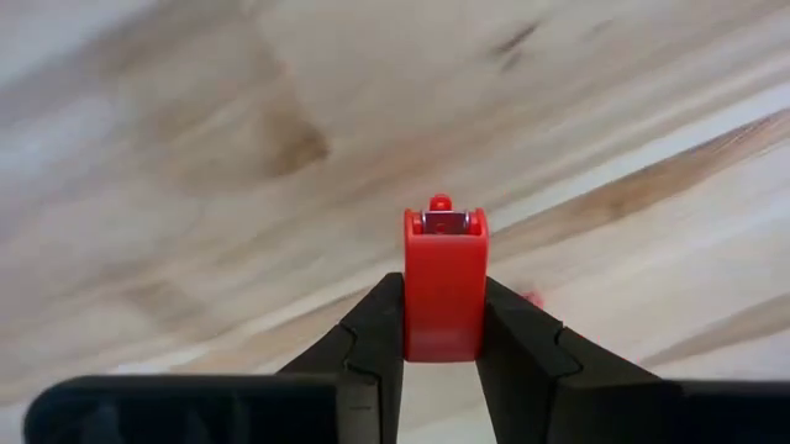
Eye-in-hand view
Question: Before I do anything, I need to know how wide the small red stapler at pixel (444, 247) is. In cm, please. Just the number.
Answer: 1.7

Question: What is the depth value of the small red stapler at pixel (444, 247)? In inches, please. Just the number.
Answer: 3.2

